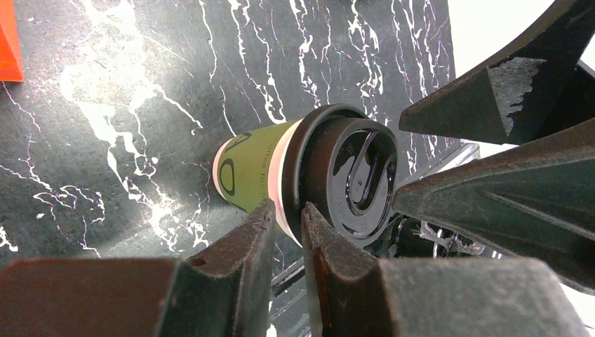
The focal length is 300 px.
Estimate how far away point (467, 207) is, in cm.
12.4
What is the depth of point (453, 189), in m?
0.121
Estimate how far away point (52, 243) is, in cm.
18.1
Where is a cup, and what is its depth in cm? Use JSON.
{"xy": [318, 159], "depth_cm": 14.7}
